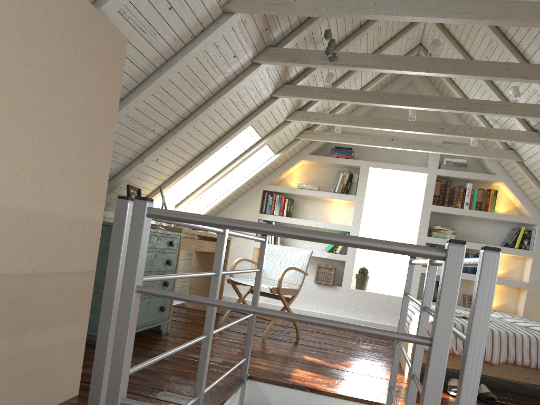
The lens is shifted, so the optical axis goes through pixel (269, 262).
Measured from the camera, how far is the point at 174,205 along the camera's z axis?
13.7ft

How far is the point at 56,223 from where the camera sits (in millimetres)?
1697

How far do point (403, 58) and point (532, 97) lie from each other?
4.40 feet

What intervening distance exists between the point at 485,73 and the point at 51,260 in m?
2.41

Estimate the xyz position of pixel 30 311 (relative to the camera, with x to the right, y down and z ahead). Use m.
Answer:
(-0.85, 0.17, 1.64)

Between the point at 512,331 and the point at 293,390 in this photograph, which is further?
the point at 512,331

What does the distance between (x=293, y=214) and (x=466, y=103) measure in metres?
2.50

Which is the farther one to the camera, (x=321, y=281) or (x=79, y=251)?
(x=321, y=281)

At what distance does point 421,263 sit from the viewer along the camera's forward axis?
1.96 metres

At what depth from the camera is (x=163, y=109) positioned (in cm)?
273

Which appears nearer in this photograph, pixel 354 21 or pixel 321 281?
pixel 354 21

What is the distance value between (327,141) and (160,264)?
7.38 feet

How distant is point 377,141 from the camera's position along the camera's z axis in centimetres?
445

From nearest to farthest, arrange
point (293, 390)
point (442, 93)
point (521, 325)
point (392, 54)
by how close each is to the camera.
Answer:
point (293, 390) < point (521, 325) < point (392, 54) < point (442, 93)

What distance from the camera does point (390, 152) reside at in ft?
16.8

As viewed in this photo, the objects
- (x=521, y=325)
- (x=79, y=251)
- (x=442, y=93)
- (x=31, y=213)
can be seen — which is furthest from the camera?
(x=442, y=93)

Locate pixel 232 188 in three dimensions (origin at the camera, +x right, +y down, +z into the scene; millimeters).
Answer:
(-384, -767, 4787)

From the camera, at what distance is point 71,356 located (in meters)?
1.92

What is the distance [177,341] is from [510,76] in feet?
8.68

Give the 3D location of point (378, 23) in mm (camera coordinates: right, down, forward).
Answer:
(793, -1742, 3376)

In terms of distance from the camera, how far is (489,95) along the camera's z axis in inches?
154

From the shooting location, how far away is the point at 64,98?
1.64 m

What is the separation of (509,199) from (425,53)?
1750mm
